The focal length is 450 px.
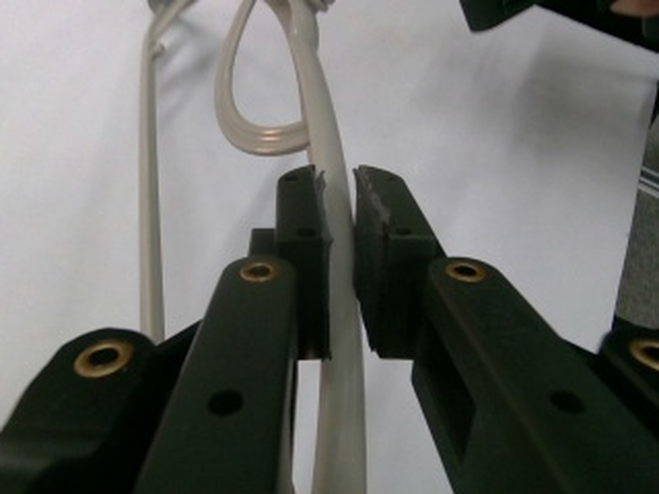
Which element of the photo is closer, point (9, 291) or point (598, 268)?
point (9, 291)

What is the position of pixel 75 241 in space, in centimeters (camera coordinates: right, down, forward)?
(-13.9, -0.3, 23.8)

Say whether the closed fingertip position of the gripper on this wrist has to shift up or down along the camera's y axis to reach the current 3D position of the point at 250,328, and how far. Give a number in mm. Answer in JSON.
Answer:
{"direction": "down", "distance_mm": 16}

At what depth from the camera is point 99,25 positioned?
31.7 centimetres

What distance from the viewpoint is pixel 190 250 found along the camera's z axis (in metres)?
0.247

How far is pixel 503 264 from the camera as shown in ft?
0.904

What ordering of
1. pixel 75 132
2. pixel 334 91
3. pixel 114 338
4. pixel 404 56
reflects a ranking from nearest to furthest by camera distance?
pixel 114 338
pixel 75 132
pixel 334 91
pixel 404 56

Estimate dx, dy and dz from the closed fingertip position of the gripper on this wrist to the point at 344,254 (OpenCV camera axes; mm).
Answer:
(3, 6, -2)

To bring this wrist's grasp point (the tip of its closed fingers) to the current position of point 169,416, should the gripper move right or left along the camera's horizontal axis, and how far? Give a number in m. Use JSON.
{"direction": "left", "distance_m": 0.018}

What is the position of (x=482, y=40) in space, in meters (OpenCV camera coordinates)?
(0.129, -0.174, 0.379)

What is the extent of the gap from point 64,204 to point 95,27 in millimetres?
153

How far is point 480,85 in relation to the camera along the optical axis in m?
0.350

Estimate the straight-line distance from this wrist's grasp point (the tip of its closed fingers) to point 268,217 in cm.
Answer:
16.2

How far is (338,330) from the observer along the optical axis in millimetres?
97

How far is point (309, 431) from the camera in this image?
213 millimetres

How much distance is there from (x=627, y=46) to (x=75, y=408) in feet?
1.632

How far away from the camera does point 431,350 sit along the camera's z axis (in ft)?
0.268

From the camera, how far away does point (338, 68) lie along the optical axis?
336 millimetres

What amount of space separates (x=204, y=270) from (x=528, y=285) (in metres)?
0.189

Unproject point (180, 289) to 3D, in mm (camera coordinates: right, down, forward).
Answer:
(-80, 23, 236)

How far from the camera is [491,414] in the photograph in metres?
0.058

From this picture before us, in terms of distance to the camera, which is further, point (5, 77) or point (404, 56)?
point (404, 56)

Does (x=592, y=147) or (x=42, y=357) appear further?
(x=592, y=147)

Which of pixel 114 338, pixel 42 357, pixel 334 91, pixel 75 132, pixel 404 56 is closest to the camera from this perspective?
pixel 114 338

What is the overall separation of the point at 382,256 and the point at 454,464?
37 mm

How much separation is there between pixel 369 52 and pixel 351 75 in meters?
0.032

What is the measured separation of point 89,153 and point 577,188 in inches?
12.61
